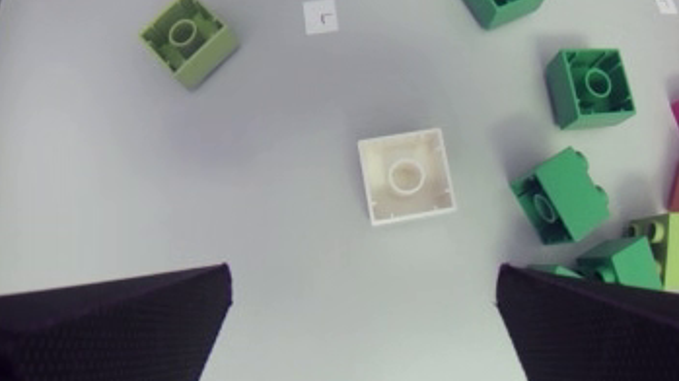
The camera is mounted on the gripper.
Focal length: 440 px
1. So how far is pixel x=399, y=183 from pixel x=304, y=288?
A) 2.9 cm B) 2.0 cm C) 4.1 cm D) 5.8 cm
D) 5.8 cm
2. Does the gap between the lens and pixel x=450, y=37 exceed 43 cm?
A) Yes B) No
B) No
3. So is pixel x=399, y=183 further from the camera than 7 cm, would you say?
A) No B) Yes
B) Yes
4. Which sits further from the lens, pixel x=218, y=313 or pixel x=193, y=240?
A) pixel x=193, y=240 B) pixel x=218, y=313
A) pixel x=193, y=240
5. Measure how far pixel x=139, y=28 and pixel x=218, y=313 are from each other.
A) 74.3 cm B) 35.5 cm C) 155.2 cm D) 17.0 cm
D) 17.0 cm
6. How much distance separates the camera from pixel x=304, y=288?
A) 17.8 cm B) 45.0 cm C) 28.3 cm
A) 17.8 cm
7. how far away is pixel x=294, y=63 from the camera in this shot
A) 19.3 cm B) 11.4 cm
A) 19.3 cm
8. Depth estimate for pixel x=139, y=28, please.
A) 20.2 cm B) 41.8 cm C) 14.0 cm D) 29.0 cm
A) 20.2 cm
